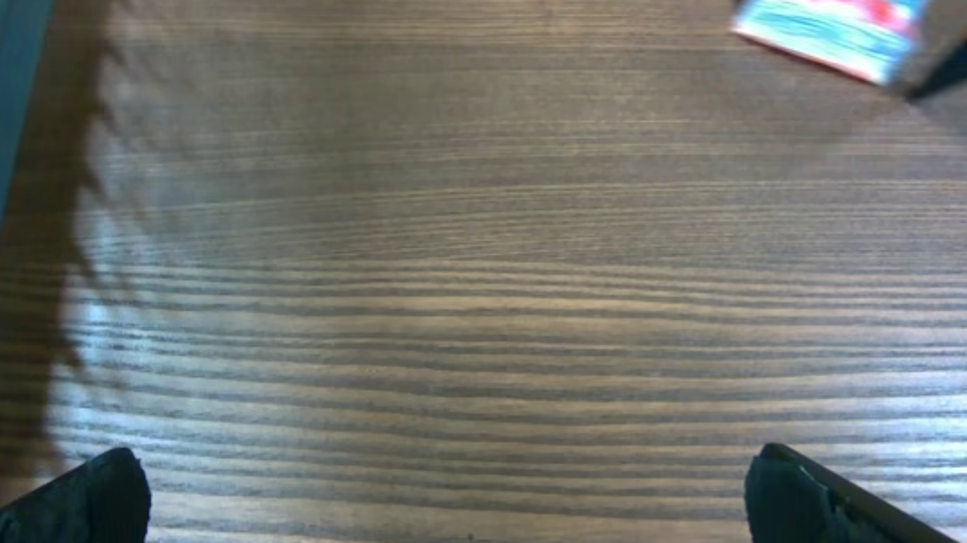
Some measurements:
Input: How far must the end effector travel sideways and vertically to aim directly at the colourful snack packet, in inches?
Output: Adjust 8 in to the right and 2 in up.
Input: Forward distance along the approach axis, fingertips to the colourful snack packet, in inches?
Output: About 11 in.
